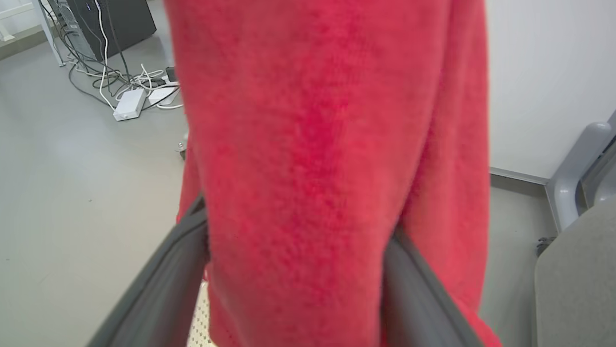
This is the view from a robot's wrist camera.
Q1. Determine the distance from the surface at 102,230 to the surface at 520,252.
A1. Close to 100.1 centimetres.

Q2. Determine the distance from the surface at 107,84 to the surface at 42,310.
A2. Close to 115.7 centimetres.

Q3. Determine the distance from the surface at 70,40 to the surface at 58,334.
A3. Close to 166.7 centimetres.

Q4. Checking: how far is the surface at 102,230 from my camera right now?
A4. 69.8 centimetres or so.

